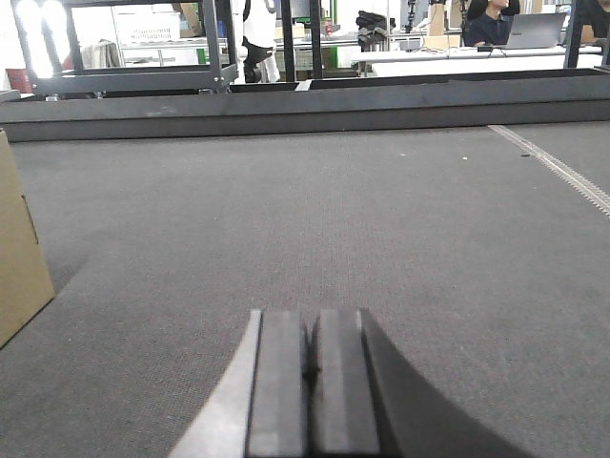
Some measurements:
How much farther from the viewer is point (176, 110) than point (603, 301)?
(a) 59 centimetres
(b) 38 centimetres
a
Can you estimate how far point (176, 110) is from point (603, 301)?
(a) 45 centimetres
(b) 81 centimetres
b
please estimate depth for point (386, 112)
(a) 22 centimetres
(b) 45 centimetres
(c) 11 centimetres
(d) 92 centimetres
d
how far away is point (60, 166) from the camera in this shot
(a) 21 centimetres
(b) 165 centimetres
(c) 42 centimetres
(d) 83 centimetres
d
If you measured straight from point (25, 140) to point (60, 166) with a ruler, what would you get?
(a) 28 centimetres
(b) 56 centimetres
a
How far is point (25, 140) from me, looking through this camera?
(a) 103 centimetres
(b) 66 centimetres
a
